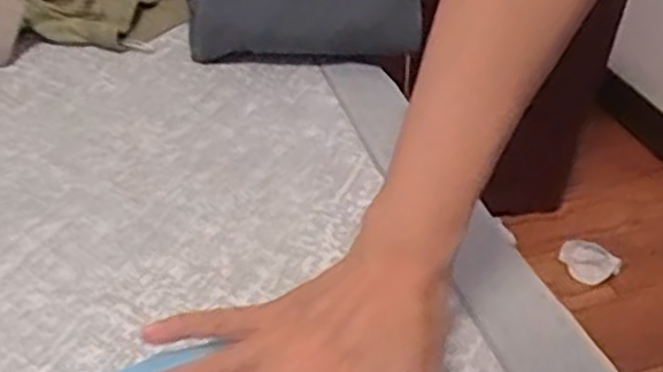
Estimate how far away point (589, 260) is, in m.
1.270
